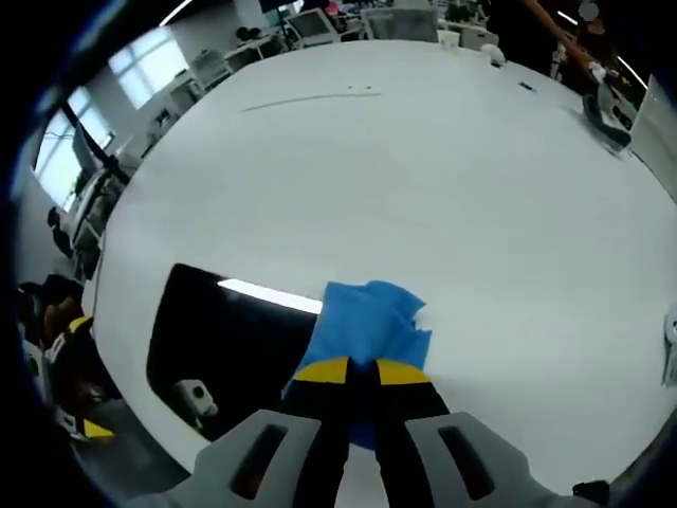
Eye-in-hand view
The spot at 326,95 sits three hundred nineteen millimetres from the camera.
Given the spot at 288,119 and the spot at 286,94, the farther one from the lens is the spot at 286,94.
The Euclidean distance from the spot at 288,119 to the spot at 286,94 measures one hundred thirty millimetres.
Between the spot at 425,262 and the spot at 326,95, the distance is three hundred forty-five millimetres.
